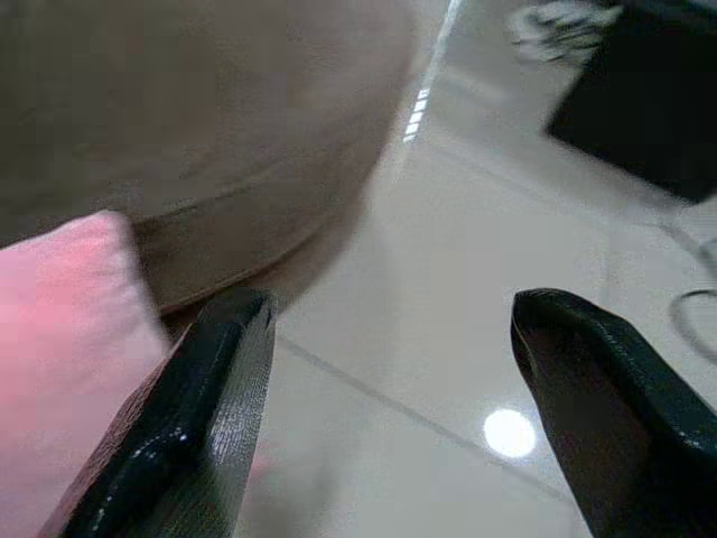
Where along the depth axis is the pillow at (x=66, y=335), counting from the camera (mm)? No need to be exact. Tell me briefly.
252 mm, roughly.
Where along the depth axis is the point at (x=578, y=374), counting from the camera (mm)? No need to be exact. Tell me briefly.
76 mm, roughly.
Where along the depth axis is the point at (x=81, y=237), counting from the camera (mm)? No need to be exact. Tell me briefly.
257 mm, roughly.
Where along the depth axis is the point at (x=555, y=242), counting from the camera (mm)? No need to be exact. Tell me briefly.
866 mm, roughly.
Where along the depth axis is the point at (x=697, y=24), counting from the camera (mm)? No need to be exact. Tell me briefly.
822 mm, roughly.
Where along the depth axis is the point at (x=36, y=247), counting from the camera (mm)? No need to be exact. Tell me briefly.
254 mm, roughly.
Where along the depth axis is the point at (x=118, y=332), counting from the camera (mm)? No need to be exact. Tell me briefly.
Around 270 mm.
